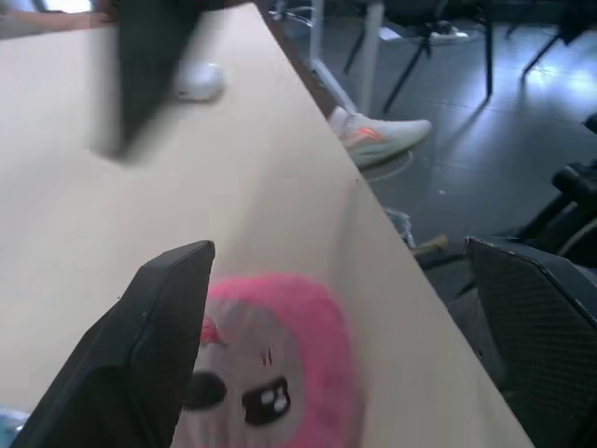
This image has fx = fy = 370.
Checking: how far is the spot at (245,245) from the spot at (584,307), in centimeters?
18.7cm.
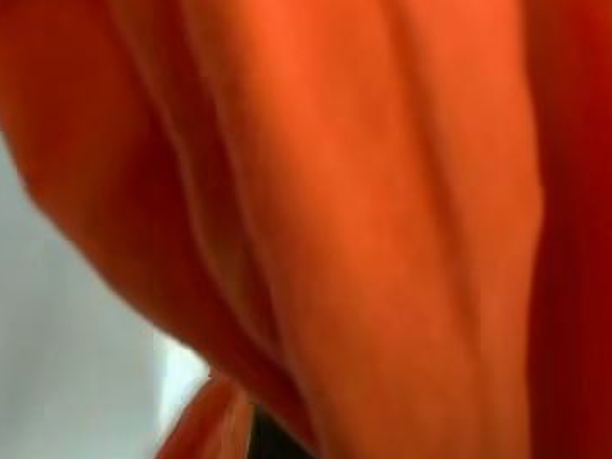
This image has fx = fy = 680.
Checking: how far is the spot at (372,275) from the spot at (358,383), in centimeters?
0.9cm.
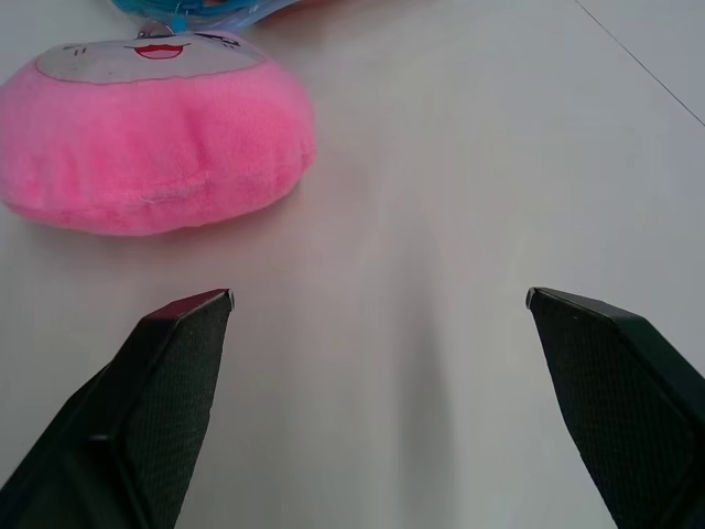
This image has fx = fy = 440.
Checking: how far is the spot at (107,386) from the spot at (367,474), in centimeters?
10.6cm.
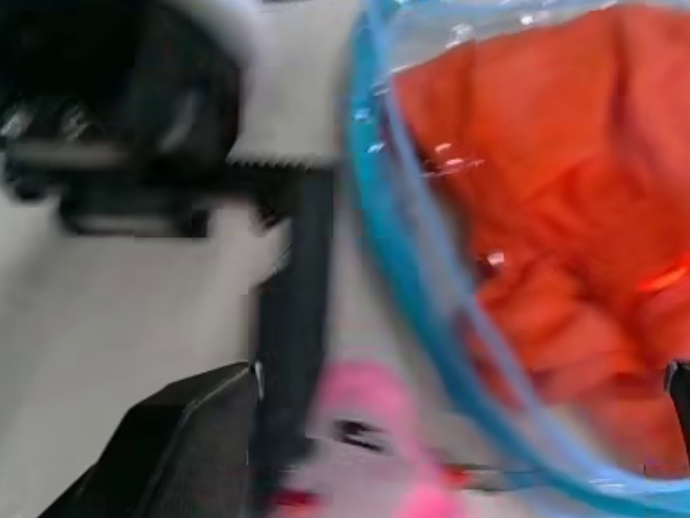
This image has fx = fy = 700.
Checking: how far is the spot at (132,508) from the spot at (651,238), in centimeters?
23.9cm.
